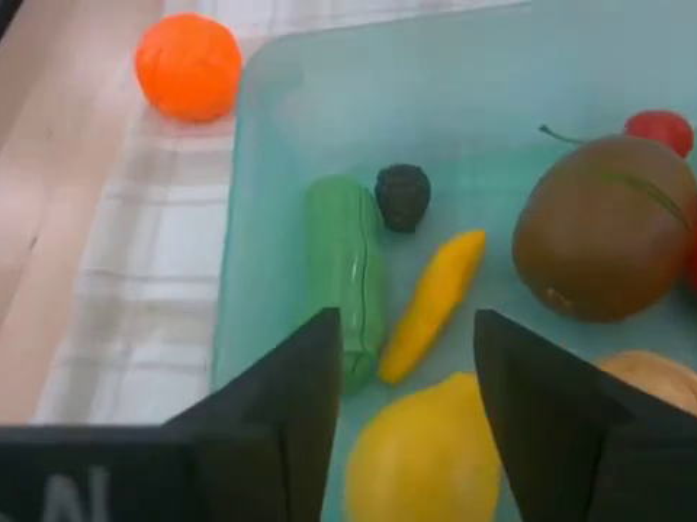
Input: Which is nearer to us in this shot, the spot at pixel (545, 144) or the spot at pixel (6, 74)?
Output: spot at pixel (545, 144)
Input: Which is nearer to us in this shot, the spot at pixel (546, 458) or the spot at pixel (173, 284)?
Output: spot at pixel (546, 458)
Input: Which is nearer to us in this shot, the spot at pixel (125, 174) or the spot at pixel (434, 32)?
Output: spot at pixel (434, 32)
